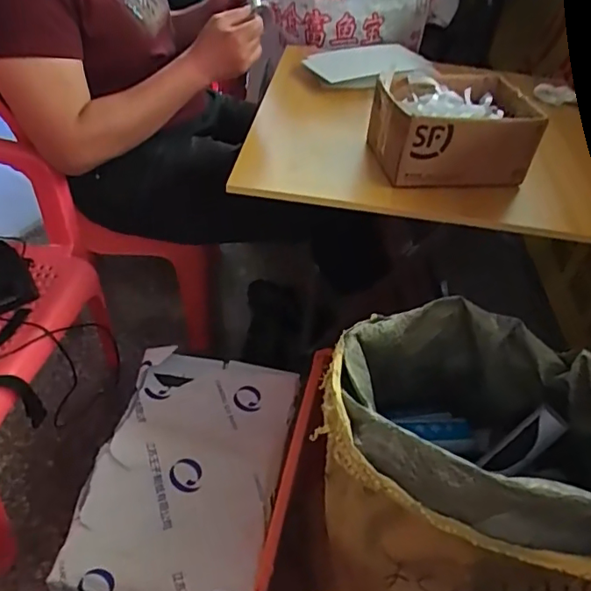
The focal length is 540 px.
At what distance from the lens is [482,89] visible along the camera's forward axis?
0.855 m

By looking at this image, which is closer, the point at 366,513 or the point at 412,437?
the point at 412,437

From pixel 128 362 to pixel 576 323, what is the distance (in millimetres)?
1043

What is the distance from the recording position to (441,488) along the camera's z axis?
473 mm

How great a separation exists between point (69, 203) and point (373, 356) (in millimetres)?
600

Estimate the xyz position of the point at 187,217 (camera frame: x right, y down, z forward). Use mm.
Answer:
(-194, -139, 977)

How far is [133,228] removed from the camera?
1.007m

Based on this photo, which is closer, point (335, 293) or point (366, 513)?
point (366, 513)

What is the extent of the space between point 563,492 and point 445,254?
0.670m

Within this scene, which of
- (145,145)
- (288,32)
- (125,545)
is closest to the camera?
(125,545)

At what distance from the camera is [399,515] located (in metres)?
0.593

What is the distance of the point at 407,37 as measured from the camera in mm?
1432

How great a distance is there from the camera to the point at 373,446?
1.606 feet

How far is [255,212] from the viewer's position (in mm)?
981

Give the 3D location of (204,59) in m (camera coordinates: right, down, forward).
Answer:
(-0.147, -0.383, 0.883)

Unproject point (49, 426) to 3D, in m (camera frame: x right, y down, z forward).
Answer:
(-0.482, 0.257, 1.068)

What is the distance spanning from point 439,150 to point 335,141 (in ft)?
0.899

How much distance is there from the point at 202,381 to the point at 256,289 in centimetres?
50.2

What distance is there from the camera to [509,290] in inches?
45.25

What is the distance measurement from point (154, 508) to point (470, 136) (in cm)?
66.2

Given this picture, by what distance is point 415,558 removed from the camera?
0.569m

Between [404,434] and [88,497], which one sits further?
[88,497]

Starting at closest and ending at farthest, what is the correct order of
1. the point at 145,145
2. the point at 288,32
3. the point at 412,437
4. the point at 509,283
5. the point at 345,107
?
the point at 412,437, the point at 145,145, the point at 345,107, the point at 509,283, the point at 288,32
